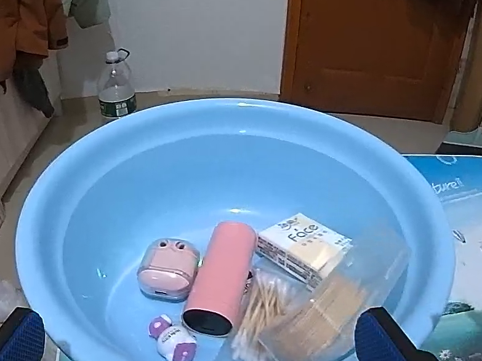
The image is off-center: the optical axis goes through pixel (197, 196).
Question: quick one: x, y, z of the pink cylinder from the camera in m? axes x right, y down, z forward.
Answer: (0.008, 0.068, 0.228)

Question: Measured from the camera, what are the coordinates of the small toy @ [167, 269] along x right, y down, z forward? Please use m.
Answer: (-0.021, 0.047, 0.259)

